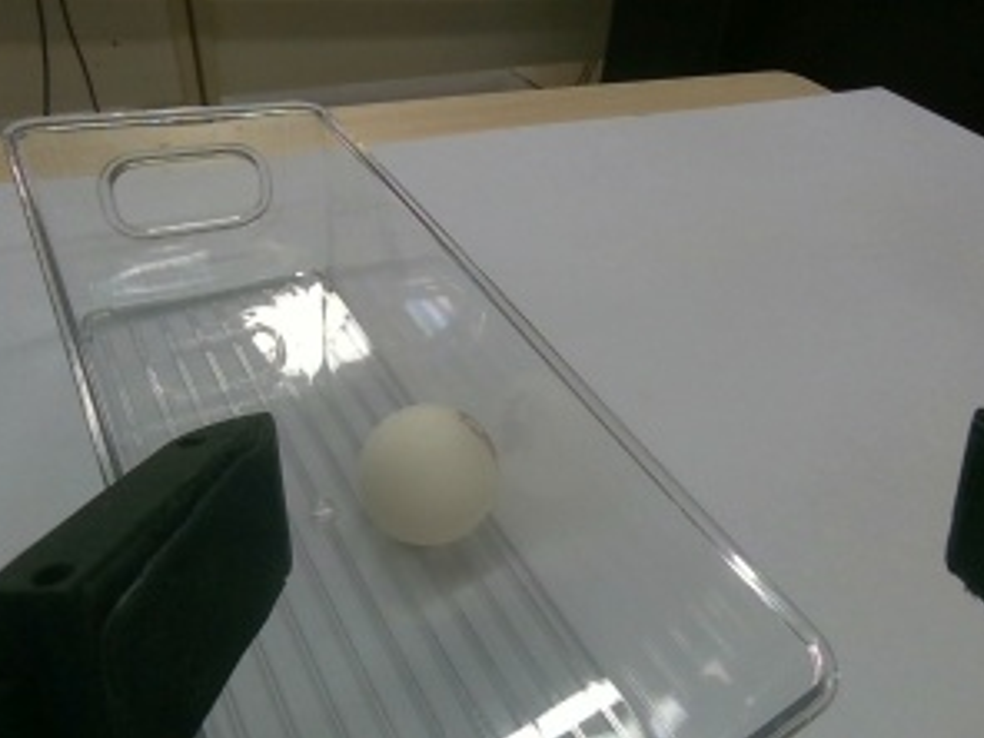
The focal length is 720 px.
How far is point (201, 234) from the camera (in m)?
0.27
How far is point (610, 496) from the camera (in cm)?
24.7
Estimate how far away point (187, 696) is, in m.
0.07
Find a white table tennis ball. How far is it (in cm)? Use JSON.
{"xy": [430, 453], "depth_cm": 19.8}
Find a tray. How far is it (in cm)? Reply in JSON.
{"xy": [566, 653], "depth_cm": 20.2}
